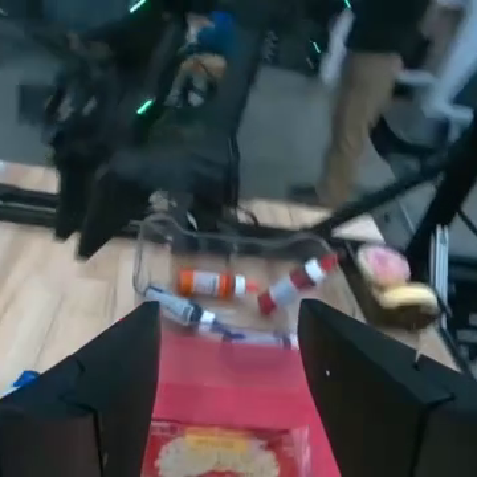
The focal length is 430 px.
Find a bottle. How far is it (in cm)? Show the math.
Pixel: (210, 284)
Edges: (176, 282), (257, 287)
Size in pixels = √((257 − 176)² + (287 − 282)²) = 81 px
True size ≈ 12.4 cm
Distance from the camera = focal length × true size ÷ size in pixels = 430 × 12.4 ÷ 81 = 65.8 cm
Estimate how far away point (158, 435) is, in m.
0.427
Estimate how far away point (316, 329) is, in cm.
9.4
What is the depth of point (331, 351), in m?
0.086
